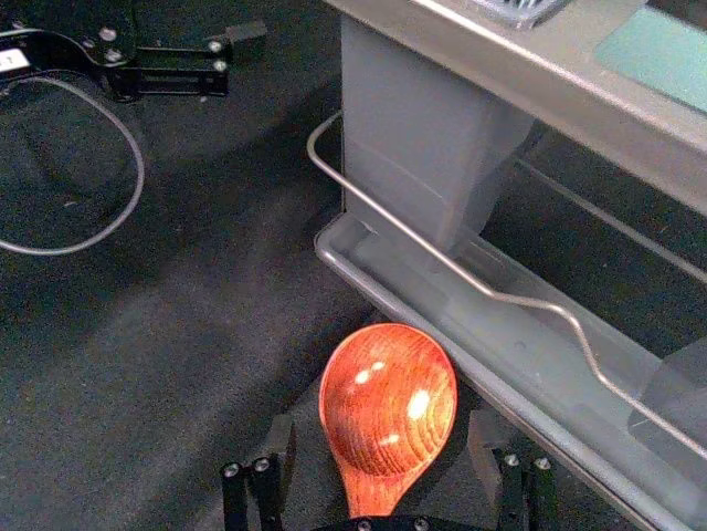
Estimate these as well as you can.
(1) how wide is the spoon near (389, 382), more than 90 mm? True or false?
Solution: false
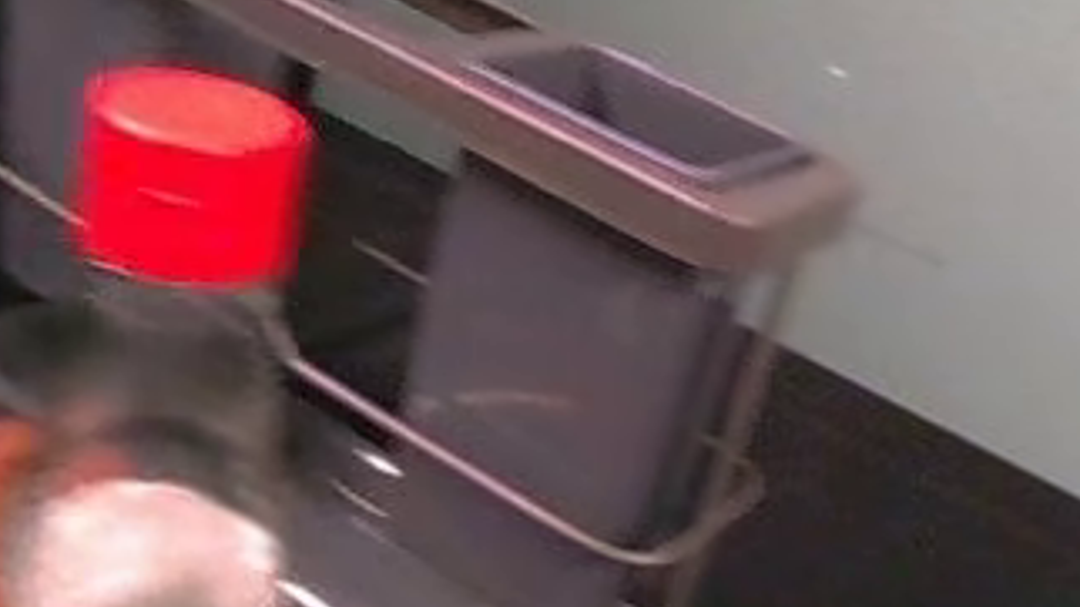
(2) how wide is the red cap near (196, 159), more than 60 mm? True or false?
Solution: false
